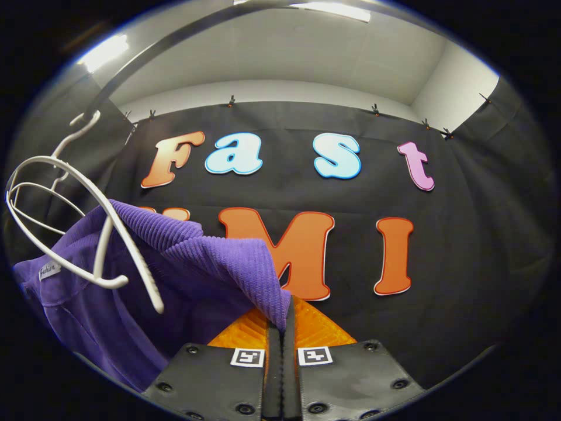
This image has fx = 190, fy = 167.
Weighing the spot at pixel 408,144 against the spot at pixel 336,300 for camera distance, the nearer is the spot at pixel 336,300.
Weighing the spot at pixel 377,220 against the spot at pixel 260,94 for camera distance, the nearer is the spot at pixel 377,220.
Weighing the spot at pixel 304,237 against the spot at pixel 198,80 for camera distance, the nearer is the spot at pixel 304,237.
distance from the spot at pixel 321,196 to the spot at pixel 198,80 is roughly 217.1 centimeters
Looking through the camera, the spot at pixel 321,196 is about 61.3 centimeters away.
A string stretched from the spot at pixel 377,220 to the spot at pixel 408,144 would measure 52.9 centimeters.
